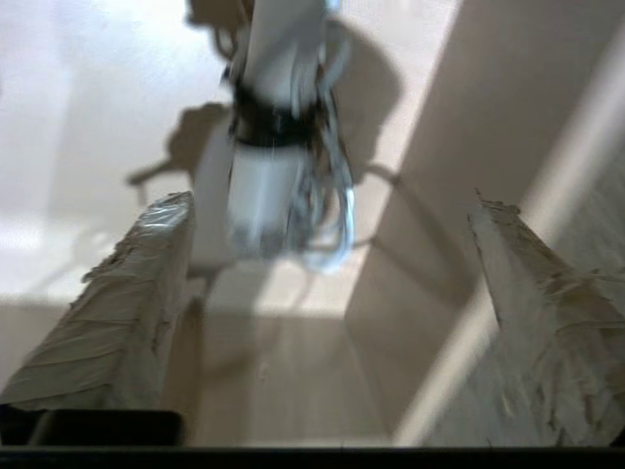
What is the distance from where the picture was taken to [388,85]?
0.247 m

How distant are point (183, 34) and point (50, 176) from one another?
0.369 feet

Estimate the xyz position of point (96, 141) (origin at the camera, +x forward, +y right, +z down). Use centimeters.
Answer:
(23.1, -12.2, -5.2)

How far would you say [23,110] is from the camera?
215 mm

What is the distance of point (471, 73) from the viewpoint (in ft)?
0.677

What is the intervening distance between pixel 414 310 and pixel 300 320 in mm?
119

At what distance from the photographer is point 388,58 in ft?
0.784

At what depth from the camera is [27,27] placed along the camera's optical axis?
7.72 inches

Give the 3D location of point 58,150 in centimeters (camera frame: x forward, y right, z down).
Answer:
(22.9, -14.3, -4.7)

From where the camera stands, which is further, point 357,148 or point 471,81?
point 357,148

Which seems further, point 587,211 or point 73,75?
point 587,211

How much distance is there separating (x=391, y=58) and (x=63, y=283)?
0.255 m

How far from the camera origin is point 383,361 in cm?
26.8

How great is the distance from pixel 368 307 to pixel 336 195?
8.2 cm

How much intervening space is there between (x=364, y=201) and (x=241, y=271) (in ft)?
0.332

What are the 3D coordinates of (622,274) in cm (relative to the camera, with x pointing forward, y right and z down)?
(24.8, 18.1, 2.4)

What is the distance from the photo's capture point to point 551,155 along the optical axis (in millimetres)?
158

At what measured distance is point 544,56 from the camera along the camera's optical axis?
0.537 feet

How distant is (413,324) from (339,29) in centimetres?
16.7

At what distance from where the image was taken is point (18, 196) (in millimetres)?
238
